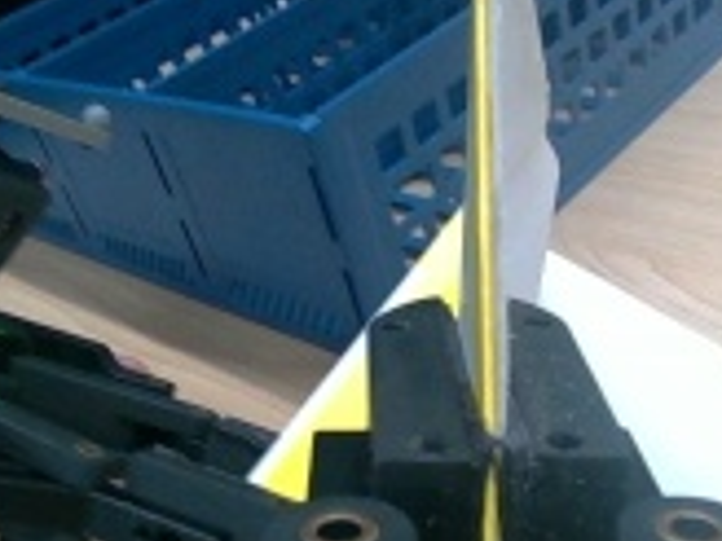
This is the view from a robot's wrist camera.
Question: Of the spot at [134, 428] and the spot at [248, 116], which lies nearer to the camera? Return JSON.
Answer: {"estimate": "spot at [134, 428]"}

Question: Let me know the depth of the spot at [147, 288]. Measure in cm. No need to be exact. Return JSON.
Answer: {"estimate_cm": 40}

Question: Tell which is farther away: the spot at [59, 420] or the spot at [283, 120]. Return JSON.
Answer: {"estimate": "spot at [283, 120]"}

